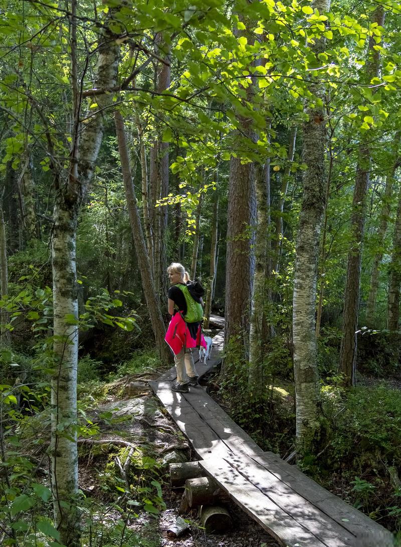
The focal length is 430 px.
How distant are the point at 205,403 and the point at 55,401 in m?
4.75

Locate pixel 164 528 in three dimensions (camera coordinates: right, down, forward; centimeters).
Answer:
(-40, 277, 464)

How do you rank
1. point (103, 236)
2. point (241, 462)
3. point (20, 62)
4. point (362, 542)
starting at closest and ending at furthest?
point (20, 62) → point (362, 542) → point (241, 462) → point (103, 236)

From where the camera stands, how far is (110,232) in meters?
14.4

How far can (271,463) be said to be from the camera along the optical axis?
5.33 m

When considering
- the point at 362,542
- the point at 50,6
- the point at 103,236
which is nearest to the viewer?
the point at 50,6

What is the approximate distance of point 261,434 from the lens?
700 centimetres

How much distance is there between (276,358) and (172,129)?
4.79 meters

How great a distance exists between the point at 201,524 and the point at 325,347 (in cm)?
339

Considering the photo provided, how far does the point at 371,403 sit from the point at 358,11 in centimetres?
659

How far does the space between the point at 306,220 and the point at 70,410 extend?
4.00 metres

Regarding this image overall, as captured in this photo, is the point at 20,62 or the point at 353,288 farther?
the point at 353,288

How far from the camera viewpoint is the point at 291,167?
4.68m

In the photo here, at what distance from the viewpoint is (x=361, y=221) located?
36.1 feet

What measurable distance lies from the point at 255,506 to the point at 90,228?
1163 centimetres

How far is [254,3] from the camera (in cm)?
254

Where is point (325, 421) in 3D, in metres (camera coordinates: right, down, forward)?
(1.68, 1.99, 5.74)

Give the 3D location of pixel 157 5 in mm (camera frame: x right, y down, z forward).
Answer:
(-266, -1641, 2613)

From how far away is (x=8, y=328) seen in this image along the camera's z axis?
299cm

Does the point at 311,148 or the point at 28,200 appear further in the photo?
the point at 28,200

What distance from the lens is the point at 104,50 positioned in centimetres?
346

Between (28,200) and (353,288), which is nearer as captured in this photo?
(353,288)

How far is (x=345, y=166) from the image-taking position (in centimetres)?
822
